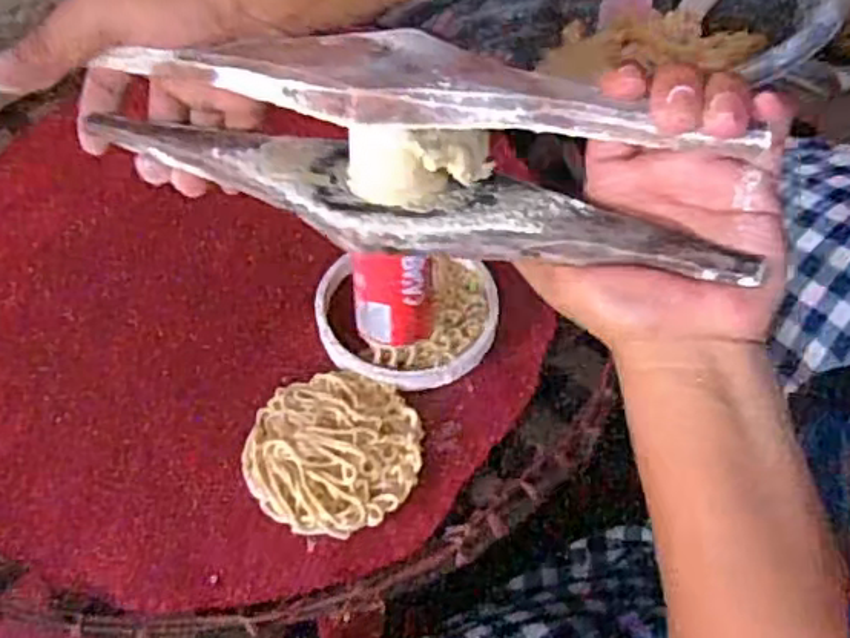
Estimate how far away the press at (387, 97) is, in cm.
33.0
